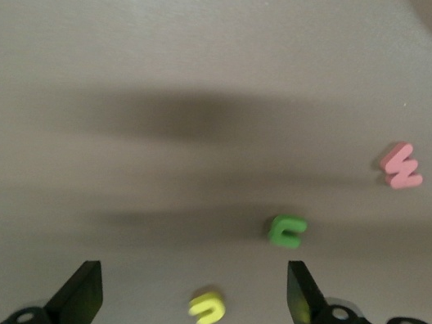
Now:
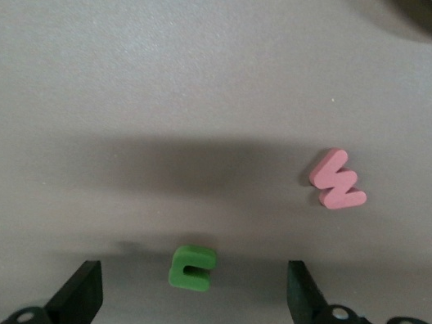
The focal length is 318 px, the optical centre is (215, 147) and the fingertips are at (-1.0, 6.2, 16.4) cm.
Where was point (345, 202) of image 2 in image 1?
[406, 183]
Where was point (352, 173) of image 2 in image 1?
[414, 162]
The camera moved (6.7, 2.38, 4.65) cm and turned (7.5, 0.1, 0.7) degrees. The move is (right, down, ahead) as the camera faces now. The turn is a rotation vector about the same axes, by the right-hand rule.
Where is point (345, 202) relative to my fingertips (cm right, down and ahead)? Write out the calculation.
Match in image 1: (406, 183)
Lens distortion: small
Without the rotation = (406, 183) rotated by (-7.5, -0.1, -0.7) degrees = (410, 224)
Disparity in x = 410 - 345 = 65 px
Pixels from centre = 410 - 215 = 195 px
Depth = (focal length * move right - pixels from centre * move ahead) / disparity = (318 * 6.7 - 195 * 4.65) / 65 = (2130.6 - 906.75) / 65 = 1223.85 / 65 = 18.8 cm
Right of the camera = (x - centre x) * depth / focal length = (345 - 215) * 18.8 / 318 = 7.7 cm
Down from the camera = (y - centre y) * depth / focal length = (202 - 147) * 18.8 / 318 = 3.3 cm
Offset = (right, down, depth) - fingertips = (7.7, 3.3, 18.8) - (-1.0, 6.2, 16.4) = (8.7, -2.9, 2.4) cm
Is that point where the fingertips would close? no
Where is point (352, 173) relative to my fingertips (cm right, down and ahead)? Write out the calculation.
Match in image 1: (414, 162)
Lens distortion: small
Without the rotation = (414, 162) rotated by (-7.5, -0.1, -0.7) degrees = (417, 202)
Disparity in x = 417 - 352 = 65 px
Pixels from centre = 417 - 215 = 202 px
Depth = (focal length * move right - pixels from centre * move ahead) / disparity = (318 * 6.7 - 202 * 4.65) / 65 = (2130.6 - 939.3) / 65 = 1191.3 / 65 = 18.3 cm
Right of the camera = (x - centre x) * depth / focal length = (352 - 215) * 18.3 / 318 = 7.9 cm
Down from the camera = (y - centre y) * depth / focal length = (173 - 147) * 18.3 / 318 = 1.5 cm
Offset = (right, down, depth) - fingertips = (7.9, 1.5, 18.3) - (-1.0, 6.2, 16.4) = (8.9, -4.7, 1.9) cm
Is that point where the fingertips would close? no
